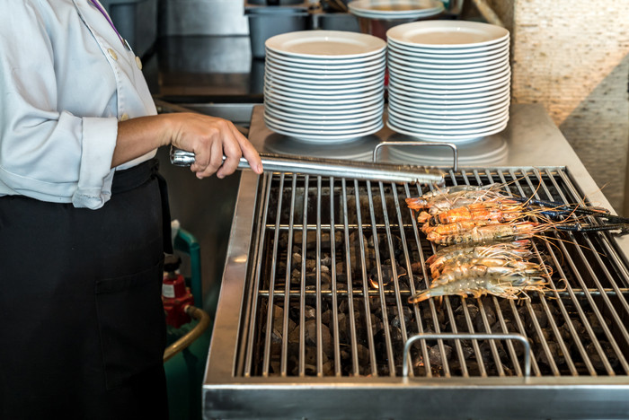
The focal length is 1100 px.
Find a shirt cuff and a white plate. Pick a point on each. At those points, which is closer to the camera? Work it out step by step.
Shirt cuff: at (96, 162), depth ≈ 169.9 cm
White plate: at (446, 74), depth ≈ 213.9 cm
Comparison: 169.9 < 213.9
Closer: shirt cuff
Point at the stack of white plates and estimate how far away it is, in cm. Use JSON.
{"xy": [448, 80], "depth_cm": 214.2}
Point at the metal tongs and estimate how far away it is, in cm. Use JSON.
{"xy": [330, 168], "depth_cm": 169.4}
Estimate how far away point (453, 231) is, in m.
1.844
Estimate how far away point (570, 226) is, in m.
1.824
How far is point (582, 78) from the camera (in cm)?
243.1
